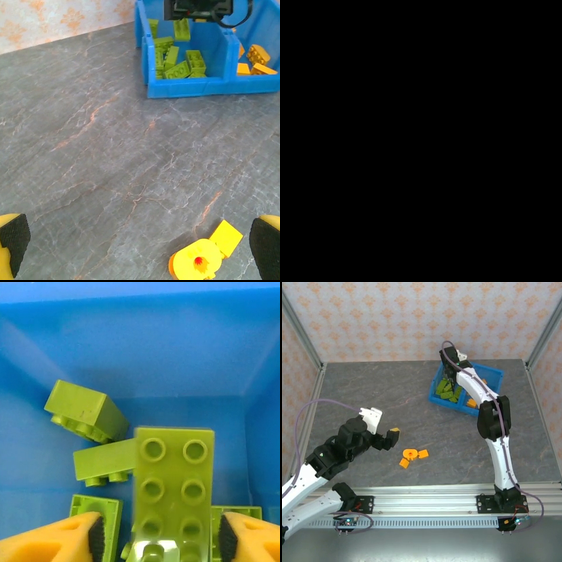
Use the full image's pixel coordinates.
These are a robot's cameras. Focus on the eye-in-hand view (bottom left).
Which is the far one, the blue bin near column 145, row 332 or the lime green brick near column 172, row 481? the blue bin
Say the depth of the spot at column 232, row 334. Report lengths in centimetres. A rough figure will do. ~13 centimetres
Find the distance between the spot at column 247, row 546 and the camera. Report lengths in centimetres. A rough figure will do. ~7 centimetres
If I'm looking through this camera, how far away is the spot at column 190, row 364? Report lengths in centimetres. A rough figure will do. ~16 centimetres
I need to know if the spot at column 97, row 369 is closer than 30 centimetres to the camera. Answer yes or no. yes
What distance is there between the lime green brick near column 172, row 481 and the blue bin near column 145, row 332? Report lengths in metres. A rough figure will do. ~0.08 metres
